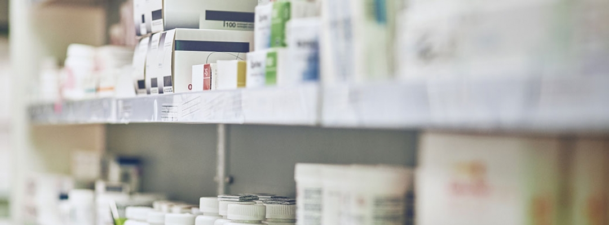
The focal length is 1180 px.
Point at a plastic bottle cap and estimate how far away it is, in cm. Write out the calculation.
Position in the image: (246, 211)
Edges: (228, 211), (265, 212)
Size in pixels = √((265 - 228)² + (212 - 211)²) = 37 px
Real size ≈ 4.2 cm
Distance = focal length × real size / size in pixels = 1180 × 4.2 / 37 = 133.9 cm
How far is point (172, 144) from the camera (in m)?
1.839
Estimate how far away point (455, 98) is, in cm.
93.2
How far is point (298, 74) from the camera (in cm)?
112.4
